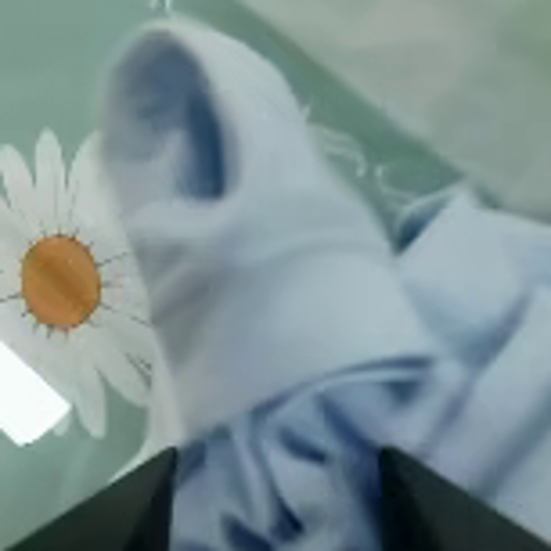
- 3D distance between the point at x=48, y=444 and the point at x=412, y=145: 20.3 cm
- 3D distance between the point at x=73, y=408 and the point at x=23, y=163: 10.8 cm
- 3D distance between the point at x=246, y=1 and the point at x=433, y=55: 7.8 cm
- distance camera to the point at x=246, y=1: 32.0 cm
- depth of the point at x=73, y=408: 35.5 cm
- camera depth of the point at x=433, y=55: 28.8 cm
